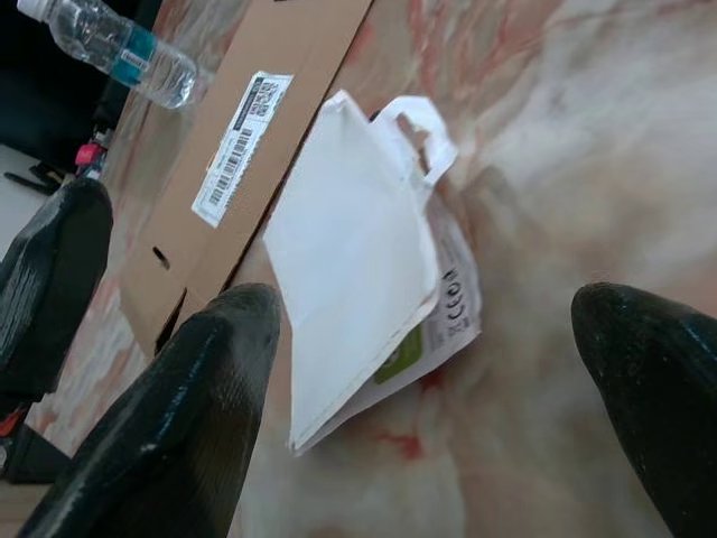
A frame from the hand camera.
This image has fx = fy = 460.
Find the depth of the point at column 542, row 141. Give it in centimeters. Return JSON.
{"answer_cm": 14.5}
Report the depth value at the point at column 92, row 411. Give it in centimeters. Return JSON.
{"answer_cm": 35.0}
Please tell me the depth of the point at column 487, row 446 as seen from the camera. Give it in centimeters. Return JSON.
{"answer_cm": 12.5}
Depth reading at the point at column 156, row 38? Give it in centimeters. Return JSON.
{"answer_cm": 41.7}
Looking at this photo, what's the depth of the point at column 602, row 361? Give it in centimeters. Return JSON.
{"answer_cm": 8.9}
